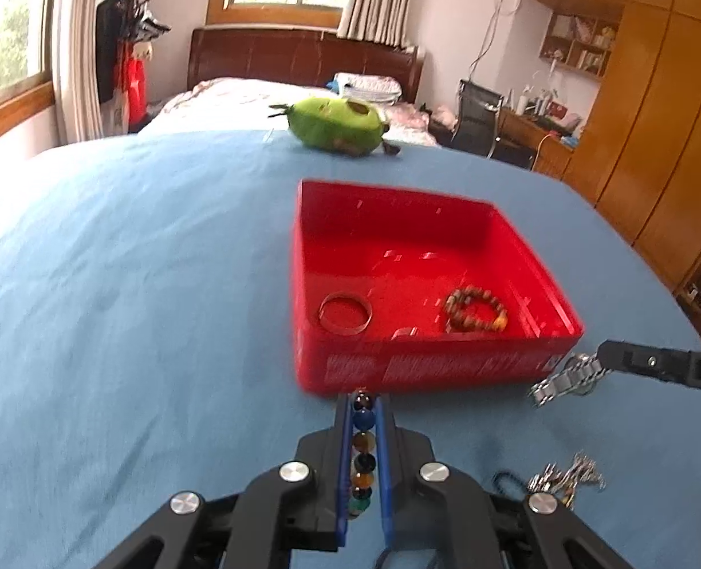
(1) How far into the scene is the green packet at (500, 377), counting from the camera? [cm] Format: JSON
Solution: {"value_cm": null}
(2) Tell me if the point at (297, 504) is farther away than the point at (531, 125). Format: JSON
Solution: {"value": false}
